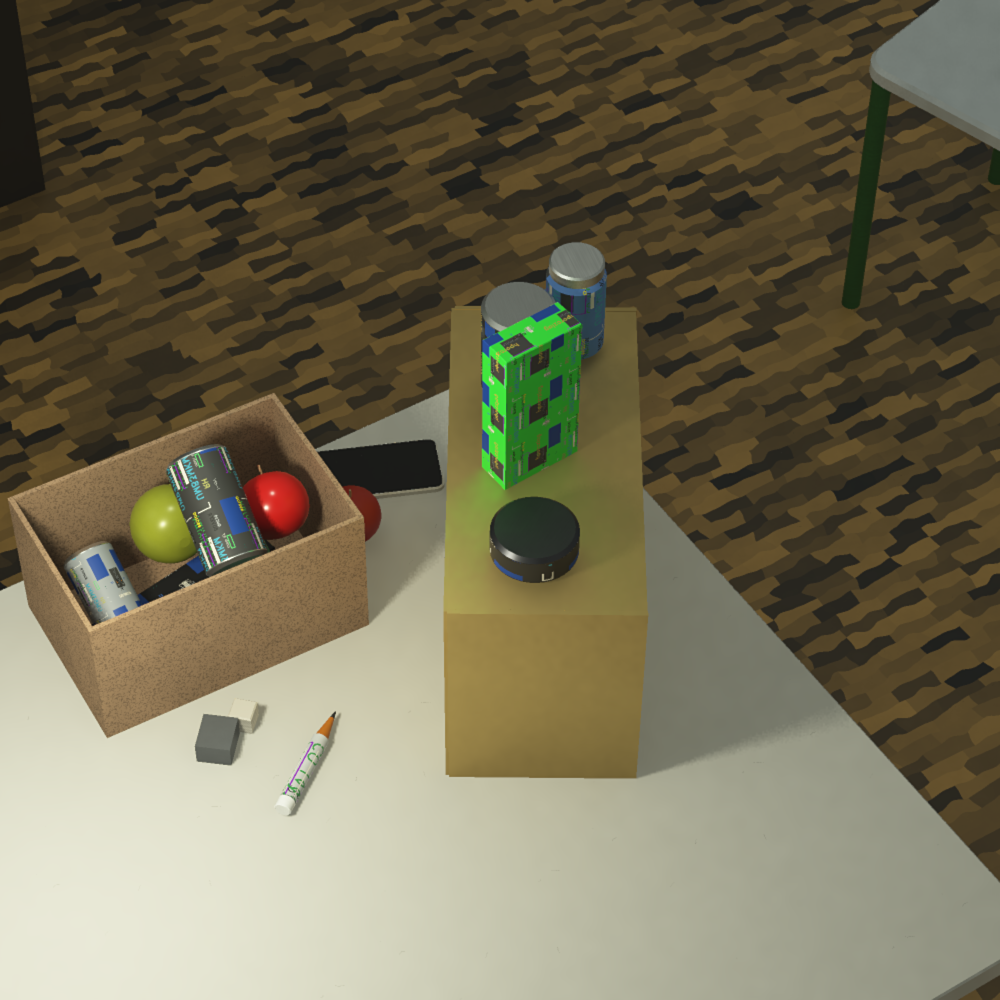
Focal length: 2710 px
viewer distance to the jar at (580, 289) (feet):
9
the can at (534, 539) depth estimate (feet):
8
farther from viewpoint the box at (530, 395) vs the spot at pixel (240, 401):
spot at pixel (240, 401)
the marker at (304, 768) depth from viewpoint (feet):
9
